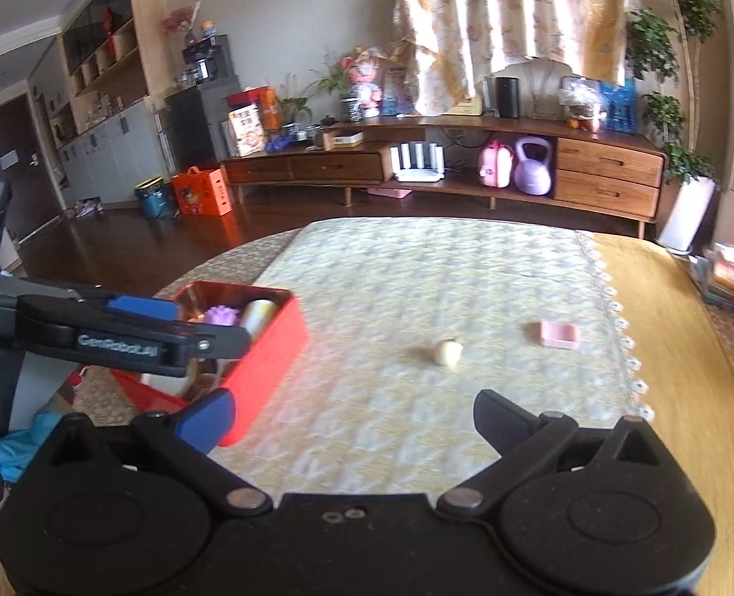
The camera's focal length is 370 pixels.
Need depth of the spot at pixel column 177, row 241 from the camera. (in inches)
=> 82.6
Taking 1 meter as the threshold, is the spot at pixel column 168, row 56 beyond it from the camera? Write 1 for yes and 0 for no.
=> 1
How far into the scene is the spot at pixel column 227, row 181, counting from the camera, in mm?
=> 2264
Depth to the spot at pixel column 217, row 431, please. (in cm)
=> 10.9
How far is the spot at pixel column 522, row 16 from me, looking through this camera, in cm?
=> 118.0
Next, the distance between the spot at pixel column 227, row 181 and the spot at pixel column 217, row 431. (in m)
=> 2.471
